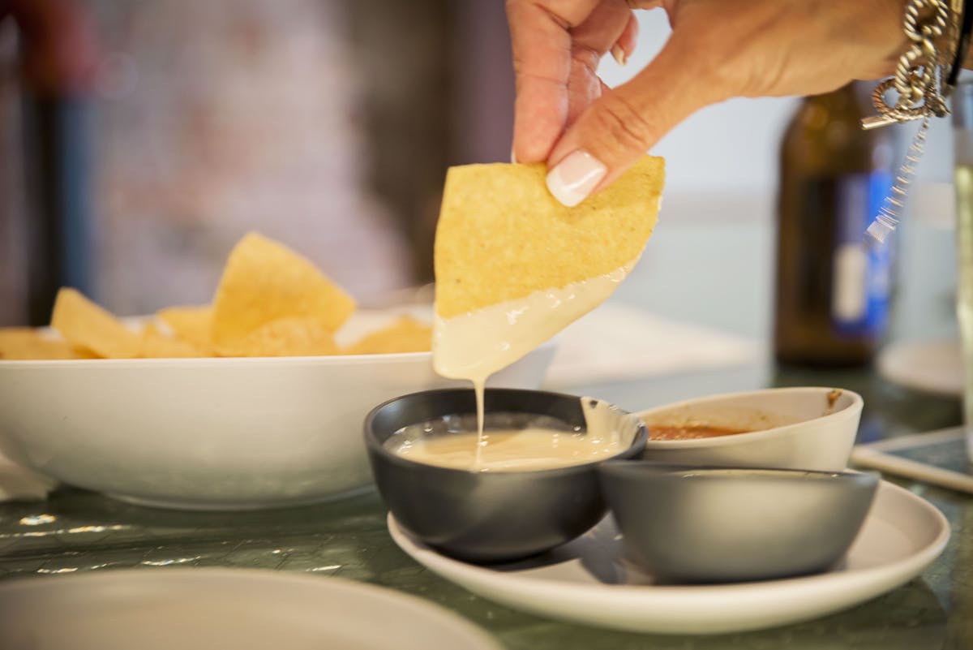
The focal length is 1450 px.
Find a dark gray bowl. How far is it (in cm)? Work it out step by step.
Pixel: (734, 518)
Opposite edges: (615, 517), (862, 521)
Size in the image = √((862 − 615)² + (521 − 517)²) = 247 px
Real size ≈ 6.8 cm
Distance from the camera = focal length × real size / size in the image = 1450 × 6.8 / 247 = 39.9 cm
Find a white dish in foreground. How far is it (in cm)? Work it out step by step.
Pixel: (700, 607)
Opposite edges: (412, 557), (945, 545)
Size in the image = √((945 − 412)² + (557 − 545)²) = 533 px
Real size ≈ 14.5 cm
Distance from the camera = focal length × real size / size in the image = 1450 × 14.5 / 533 = 39.4 cm
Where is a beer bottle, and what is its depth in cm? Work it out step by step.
Pixel: (830, 235)
Opposite edges: (826, 364), (837, 89)
Size in the image = √((837 − 826)² + (364 − 89)²) = 275 px
Real size ≈ 15.8 cm
Distance from the camera = focal length × real size / size in the image = 1450 × 15.8 / 275 = 83.3 cm
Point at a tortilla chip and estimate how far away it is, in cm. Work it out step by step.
Pixel: (535, 231)
Opposite edges: (436, 255), (657, 204)
Size in the image = √((657 − 436)² + (255 − 204)²) = 227 px
Real size ≈ 7.5 cm
Distance from the camera = focal length × real size / size in the image = 1450 × 7.5 / 227 = 47.9 cm
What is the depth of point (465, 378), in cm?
47.0
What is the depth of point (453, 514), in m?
0.414
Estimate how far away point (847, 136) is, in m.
0.820
